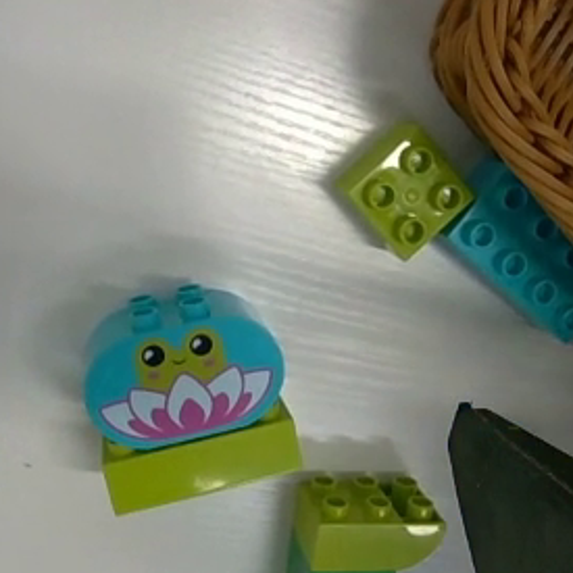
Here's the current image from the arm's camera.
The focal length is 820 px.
### Does the lime square lie within pixel columns width / 2 to width?
Yes.

### If a grasp were aimed at the exact centre of this view, on which side of the long blue brick @ (x=526, y=248) would the gripper close, right or left?
Left.

### Suppose the frog-faced blue brick @ (x=186, y=371) is dragged straight away from the long blue brick @ (x=526, y=248). Which way does it move in the camera's view, left or right?
Left.

### Suppose the lens faces north horizontally: is the lime square more to the west or east of the image centre?
East.

### Rejecting the object shown higher in the frame, which of the frog-faced blue brick @ (x=186, y=371) or the long blue brick @ (x=526, y=248) would be chosen?
The frog-faced blue brick.

